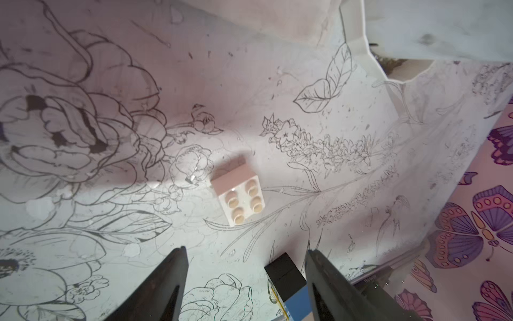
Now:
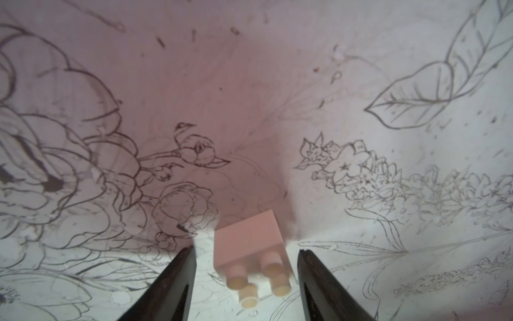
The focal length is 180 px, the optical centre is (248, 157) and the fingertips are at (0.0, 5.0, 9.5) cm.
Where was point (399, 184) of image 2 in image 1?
[312, 145]
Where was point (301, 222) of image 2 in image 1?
[263, 172]
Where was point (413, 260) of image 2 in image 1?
[324, 197]
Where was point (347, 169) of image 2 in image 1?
[287, 136]
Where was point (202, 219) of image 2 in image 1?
[203, 173]
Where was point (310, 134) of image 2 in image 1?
[267, 114]
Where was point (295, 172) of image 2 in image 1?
[259, 138]
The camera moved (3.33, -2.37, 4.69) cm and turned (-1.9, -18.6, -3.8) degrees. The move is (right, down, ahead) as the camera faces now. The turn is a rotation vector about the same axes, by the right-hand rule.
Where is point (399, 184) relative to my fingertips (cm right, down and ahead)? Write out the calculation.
Same point in image 1: (312, 145)
Lens distortion: small, but non-square pixels can throw off triangulation
Depth by eye ≈ 9.8 cm
Right of the camera ≈ 8.2 cm
Down from the camera ≈ 1.3 cm
From the fingertips = (right, down, depth) - fingertips = (8.2, 1.3, 9.8) - (0.0, 5.0, 9.5) = (8.2, -3.7, 0.3) cm
Would closing now pinch that exact spot? no
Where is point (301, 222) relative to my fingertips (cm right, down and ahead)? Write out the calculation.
Same point in image 1: (263, 172)
Lens distortion: small
Corrected for the turn = (263, 172) rotated by (1.9, 18.6, 3.8) degrees = (325, 170)
Shift in y = 170 - 222 = -52 px
Pixels from centre = 170 - 157 = 13 px
Depth = (focal length * move down - pixels from centre * move ahead) / shift = (180 * (-2.37) - 13 * 4.69) / (-52) = (-426.6 - 60.97) / (-52) = -487.57 / (-52) = 9.4 cm
Right of the camera ≈ 2.8 cm
Down from the camera ≈ 3.2 cm
From the fingertips = (right, down, depth) - fingertips = (2.8, 3.2, 9.4) - (0.0, 5.0, 9.5) = (2.8, -1.8, -0.1) cm
Would closing now pinch that exact spot? maybe
